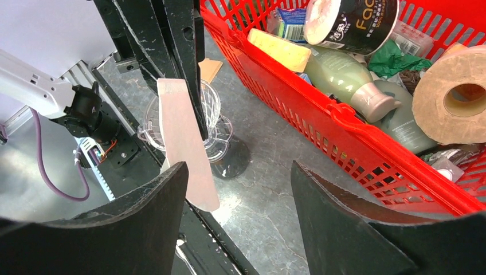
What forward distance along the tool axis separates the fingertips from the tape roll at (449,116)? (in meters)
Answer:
0.132
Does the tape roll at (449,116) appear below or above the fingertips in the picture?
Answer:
above
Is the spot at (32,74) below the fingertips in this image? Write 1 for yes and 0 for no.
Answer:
0
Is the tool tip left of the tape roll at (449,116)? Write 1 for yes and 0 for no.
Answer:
1
